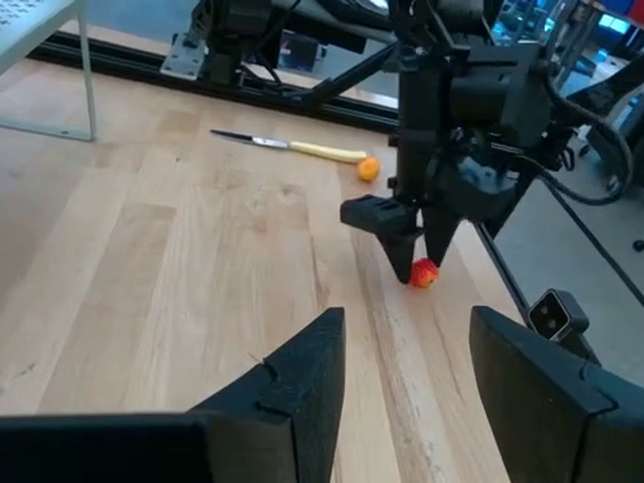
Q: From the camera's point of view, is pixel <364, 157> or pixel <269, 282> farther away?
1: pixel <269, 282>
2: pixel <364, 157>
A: 2
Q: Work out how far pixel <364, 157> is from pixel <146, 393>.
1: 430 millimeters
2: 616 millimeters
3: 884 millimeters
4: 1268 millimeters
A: 1
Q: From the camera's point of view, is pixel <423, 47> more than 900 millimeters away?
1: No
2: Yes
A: 1
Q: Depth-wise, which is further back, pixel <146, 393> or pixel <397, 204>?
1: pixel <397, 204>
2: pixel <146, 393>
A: 1
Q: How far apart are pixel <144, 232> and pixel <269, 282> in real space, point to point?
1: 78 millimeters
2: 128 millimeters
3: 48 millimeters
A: 2
